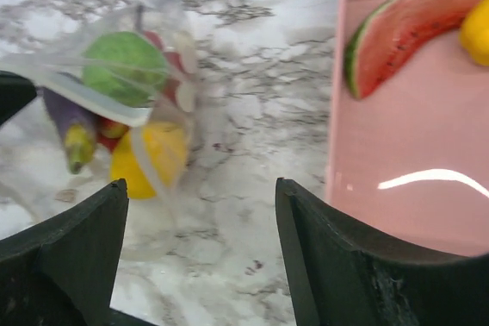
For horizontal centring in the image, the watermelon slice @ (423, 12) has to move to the left.
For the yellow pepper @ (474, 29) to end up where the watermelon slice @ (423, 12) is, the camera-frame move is 2.5 cm to the left, 2.8 cm up and 3.2 cm forward.
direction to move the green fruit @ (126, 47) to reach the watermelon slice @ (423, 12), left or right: right
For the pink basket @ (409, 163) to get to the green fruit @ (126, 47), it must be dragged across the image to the left.
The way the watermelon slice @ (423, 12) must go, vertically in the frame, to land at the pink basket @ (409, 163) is down.
